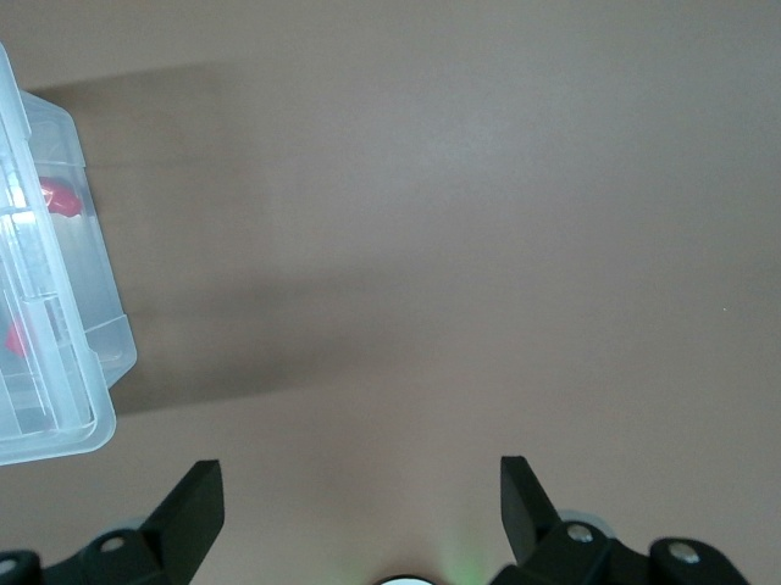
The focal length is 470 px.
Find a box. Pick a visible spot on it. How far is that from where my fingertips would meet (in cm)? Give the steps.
Where the fingertips would meet: pixel (362, 466), depth ≈ 16.4 cm
Box: pixel (66, 338), depth ≈ 48.2 cm
Forward = object depth - fingertip depth = 48.2 - 16.4 = 31.8 cm
Right of the fingertips ≈ -32.6 cm
Down from the fingertips ≈ -1.5 cm
Total distance = √(forward² + right² + down²) = √(31.8² + (-32.6)² + (-1.5)²) = 45.6 cm
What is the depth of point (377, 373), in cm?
62.9
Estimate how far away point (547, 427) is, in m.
0.64
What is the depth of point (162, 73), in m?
0.56
